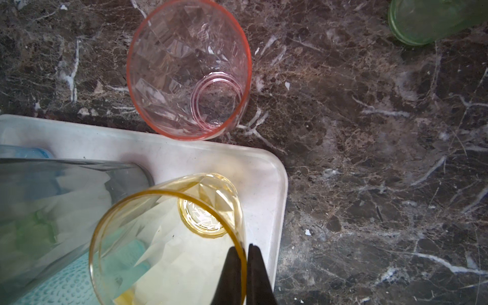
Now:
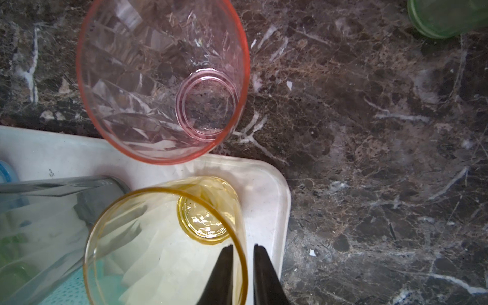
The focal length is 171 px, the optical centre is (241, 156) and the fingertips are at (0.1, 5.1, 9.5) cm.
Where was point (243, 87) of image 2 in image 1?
[246, 86]
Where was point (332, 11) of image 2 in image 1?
[324, 23]
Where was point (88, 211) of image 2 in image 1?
[121, 185]
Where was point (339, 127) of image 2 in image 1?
[331, 121]
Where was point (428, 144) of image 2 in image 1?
[409, 136]
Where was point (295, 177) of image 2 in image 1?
[292, 165]
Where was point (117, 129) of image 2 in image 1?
[151, 116]
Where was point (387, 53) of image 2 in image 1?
[372, 58]
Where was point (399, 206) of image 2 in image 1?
[385, 191]
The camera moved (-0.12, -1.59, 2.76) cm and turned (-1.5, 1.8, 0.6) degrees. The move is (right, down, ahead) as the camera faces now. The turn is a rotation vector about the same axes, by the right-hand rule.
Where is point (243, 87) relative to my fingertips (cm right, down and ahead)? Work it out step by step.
In image 1: (246, 86)
Lens distortion: small
Corrected for the turn = (246, 86) rotated by (1.5, -1.8, -0.6) degrees = (240, 81)
Parallax in y = 81 − 87 = -6 px, too small to triangulate
Estimated depth ≈ 7.9 cm
Right of the camera ≈ 0.1 cm
Down from the camera ≈ -3.0 cm
Offset = (right, down, depth) − fingertips = (0.1, -3.0, 7.9) − (0.1, 5.1, 9.5) = (0.0, -8.1, -1.6) cm
Between the fingers? no
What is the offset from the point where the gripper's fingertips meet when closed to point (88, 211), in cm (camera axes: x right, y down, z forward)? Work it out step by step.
In image 1: (121, 185)
Lens distortion: small
Corrected for the turn = (121, 185) rotated by (1.5, -1.8, -0.6) degrees = (114, 182)
Parallax in y = 182 − 211 = -29 px
Pixels from centre = 182 − 156 = 26 px
Depth = (focal length × move down − pixels from centre × move ahead) / parallax = (171 × (-1.59) − 26 × 2.76) / (-29) = (-271.89 − 71.76) / (-29) = -343.65 / (-29) = 11.8 cm
Right of the camera ≈ -10.6 cm
Down from the camera ≈ 3.5 cm
Offset = (right, down, depth) − fingertips = (-10.6, 3.5, 11.8) − (0.1, 5.1, 9.5) = (-10.7, -1.6, 2.3) cm
Between the fingers? no
